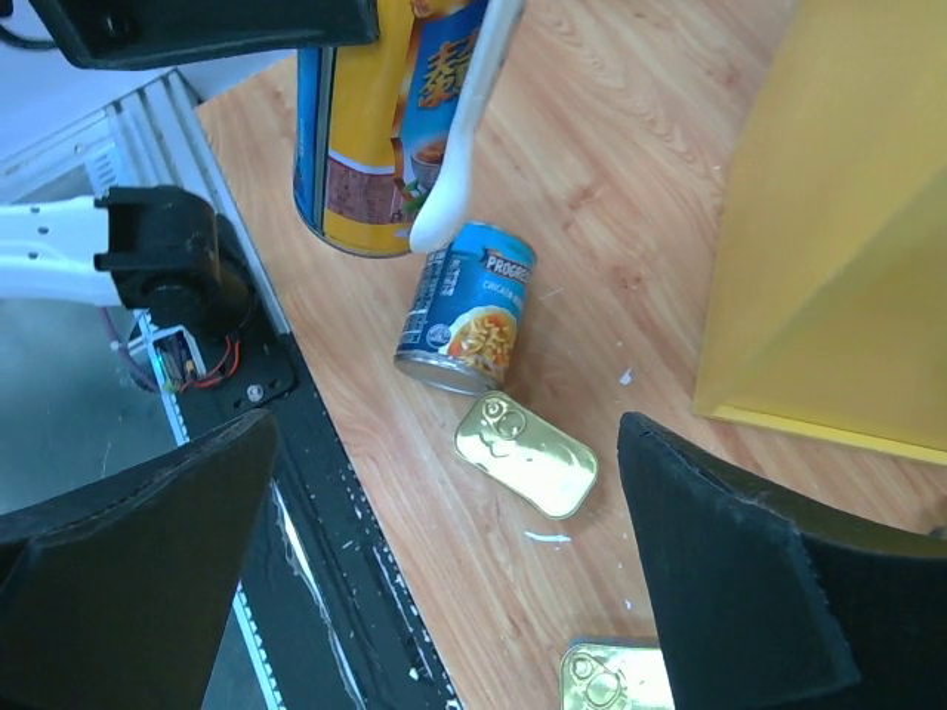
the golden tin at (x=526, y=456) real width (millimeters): 52
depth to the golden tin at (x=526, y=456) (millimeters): 401
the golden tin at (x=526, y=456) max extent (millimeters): 101
